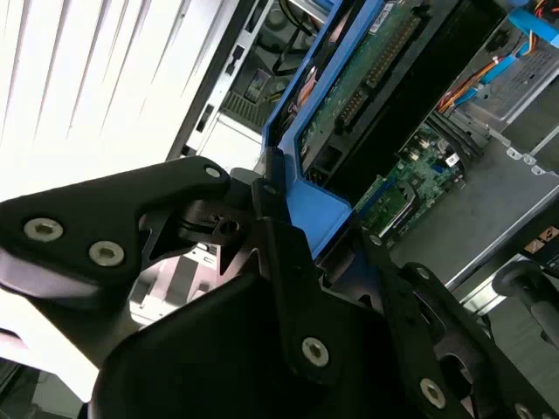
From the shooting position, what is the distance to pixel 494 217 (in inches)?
15.17

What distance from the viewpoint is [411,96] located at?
0.388ft

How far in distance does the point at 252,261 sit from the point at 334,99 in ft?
0.269

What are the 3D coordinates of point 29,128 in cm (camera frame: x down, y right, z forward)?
(-11.0, -34.8, 47.6)

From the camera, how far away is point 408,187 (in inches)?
18.80

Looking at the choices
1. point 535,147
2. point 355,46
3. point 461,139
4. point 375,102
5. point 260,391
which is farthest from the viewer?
point 461,139

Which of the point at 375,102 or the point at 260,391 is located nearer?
the point at 260,391

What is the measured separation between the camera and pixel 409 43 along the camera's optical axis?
0.114 metres

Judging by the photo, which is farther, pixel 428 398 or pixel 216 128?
pixel 216 128

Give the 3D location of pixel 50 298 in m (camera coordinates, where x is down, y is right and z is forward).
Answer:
(0.017, -0.043, 0.064)

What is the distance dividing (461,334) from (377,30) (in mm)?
111

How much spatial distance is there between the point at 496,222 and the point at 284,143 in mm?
320

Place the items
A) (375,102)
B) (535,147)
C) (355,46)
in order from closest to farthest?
(375,102) → (355,46) → (535,147)

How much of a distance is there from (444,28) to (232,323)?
108 mm

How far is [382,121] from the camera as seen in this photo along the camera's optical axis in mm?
123

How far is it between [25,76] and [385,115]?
19.72 inches

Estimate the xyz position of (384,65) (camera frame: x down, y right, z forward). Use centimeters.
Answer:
(-4.9, 3.7, 12.0)

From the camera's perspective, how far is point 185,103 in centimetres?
45.4

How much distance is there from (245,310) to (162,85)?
1.428ft

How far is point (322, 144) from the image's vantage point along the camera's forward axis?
0.437 ft

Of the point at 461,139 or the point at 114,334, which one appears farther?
the point at 461,139

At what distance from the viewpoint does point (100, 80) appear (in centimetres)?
44.2

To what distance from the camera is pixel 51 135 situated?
48.1cm
